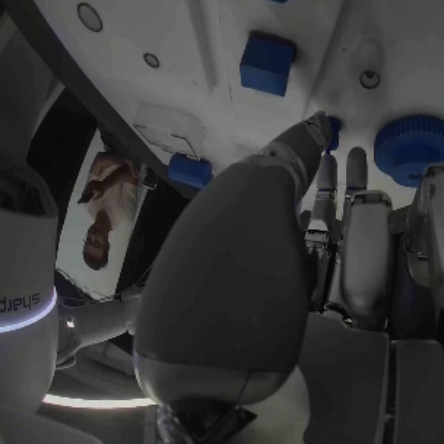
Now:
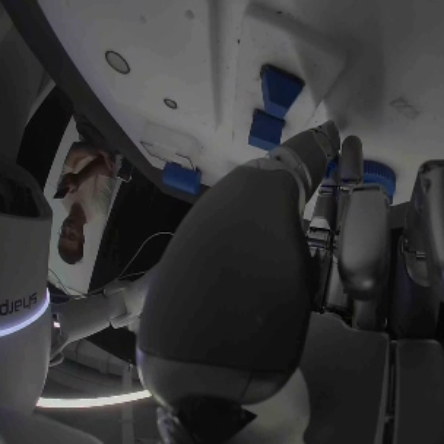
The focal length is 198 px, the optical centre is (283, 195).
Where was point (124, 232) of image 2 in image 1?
[151, 241]
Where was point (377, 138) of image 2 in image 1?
[437, 66]
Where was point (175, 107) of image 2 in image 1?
[158, 64]
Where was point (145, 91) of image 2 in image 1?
[123, 50]
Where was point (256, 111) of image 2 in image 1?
[251, 35]
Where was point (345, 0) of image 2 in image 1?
out of view
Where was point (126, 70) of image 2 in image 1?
[99, 26]
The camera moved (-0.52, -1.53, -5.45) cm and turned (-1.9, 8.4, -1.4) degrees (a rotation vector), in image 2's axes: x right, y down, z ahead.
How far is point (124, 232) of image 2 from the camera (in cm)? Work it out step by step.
Match in image 1: (151, 241)
Lens distortion: too large to triangulate
Depth by eye ≈ 132.0 cm
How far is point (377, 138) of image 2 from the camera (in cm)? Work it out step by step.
Match in image 1: (437, 66)
Lens distortion: too large to triangulate
Depth by eye ≈ 13.0 cm
